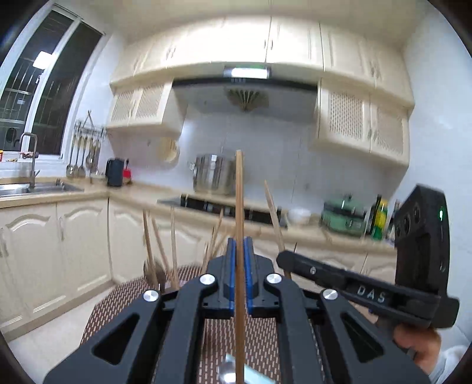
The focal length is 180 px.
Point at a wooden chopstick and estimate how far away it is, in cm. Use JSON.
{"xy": [239, 190], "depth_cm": 14.8}
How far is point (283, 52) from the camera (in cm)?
87.2
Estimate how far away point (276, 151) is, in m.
1.351
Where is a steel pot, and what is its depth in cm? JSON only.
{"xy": [214, 171], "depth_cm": 109.7}
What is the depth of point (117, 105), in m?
1.314
